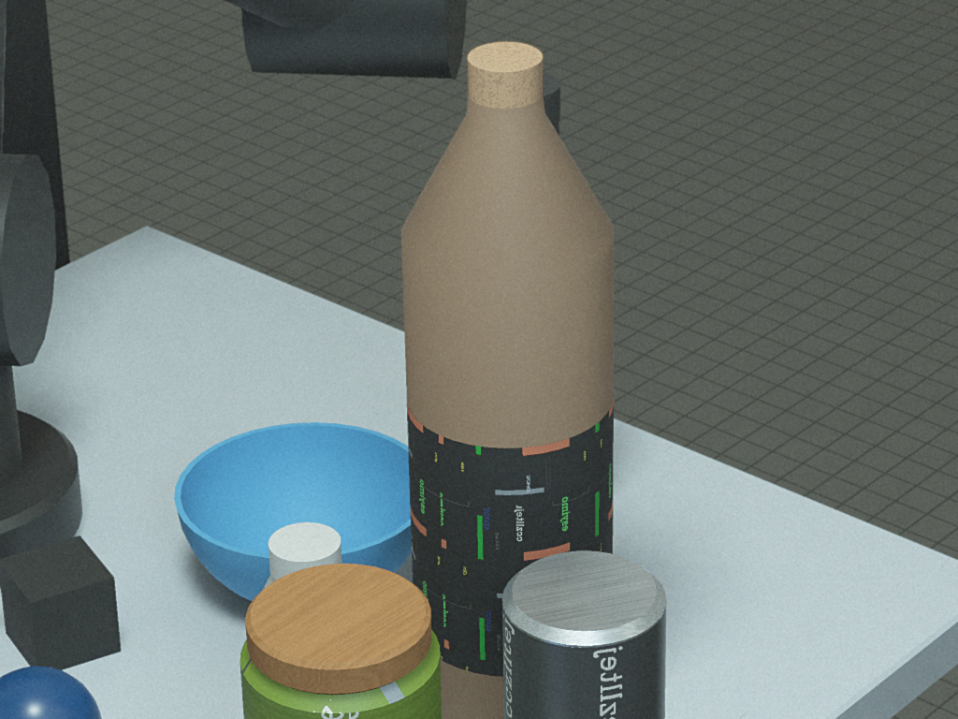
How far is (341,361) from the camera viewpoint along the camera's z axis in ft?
5.399

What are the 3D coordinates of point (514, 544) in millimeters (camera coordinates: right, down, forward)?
(15, 78, 1288)

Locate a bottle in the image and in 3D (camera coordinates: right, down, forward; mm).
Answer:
(503,368), at (10, 4, 1246)

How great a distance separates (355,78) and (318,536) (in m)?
2.776

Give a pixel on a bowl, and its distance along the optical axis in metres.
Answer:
(296,490), 1.493 metres

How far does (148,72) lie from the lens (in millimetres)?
4041

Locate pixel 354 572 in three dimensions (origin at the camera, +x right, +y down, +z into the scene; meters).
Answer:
(-0.049, 0.084, 1.213)

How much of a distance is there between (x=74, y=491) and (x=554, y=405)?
1.064ft

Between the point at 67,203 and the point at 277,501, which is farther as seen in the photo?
the point at 67,203

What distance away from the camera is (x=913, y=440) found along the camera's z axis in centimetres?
319.2

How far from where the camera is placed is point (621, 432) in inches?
62.07

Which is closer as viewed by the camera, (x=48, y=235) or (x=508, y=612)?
(x=508, y=612)

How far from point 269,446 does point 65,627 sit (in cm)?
15.2

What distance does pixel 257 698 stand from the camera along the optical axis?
1181 mm

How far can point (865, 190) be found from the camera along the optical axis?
370.1 centimetres

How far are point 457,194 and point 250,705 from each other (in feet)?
0.723

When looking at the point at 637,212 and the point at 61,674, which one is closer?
the point at 61,674

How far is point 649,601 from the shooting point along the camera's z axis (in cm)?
122.4

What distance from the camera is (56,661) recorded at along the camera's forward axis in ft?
4.584
